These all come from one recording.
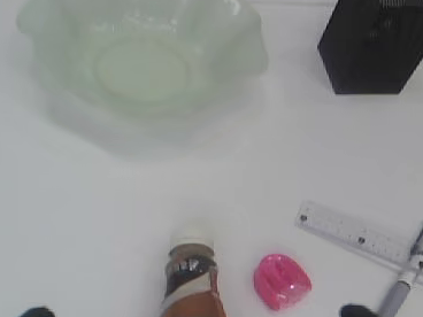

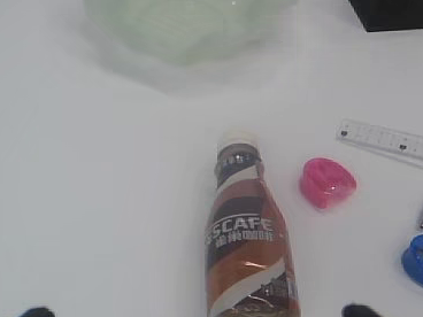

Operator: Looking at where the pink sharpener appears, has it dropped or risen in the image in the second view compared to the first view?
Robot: Risen.
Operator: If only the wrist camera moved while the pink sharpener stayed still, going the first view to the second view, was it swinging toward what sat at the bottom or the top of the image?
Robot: The bottom.
